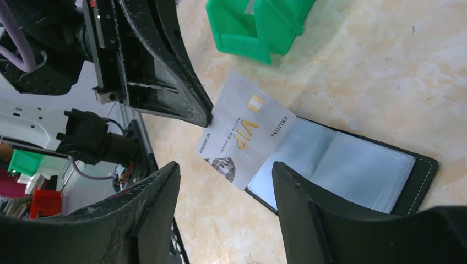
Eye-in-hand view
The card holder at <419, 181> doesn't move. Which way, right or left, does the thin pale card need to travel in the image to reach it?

right

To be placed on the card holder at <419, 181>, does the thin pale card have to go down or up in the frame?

down

